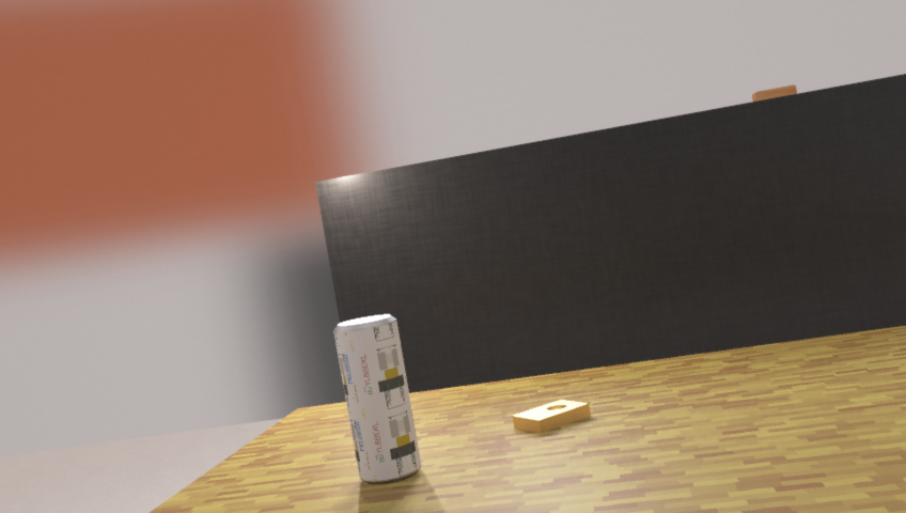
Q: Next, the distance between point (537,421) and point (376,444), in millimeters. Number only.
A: 163
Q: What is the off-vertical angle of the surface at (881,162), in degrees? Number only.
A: 0
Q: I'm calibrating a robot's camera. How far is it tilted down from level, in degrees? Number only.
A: 2
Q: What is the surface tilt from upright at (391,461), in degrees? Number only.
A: 0
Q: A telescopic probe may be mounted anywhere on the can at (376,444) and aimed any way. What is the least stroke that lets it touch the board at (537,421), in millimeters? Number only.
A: 117
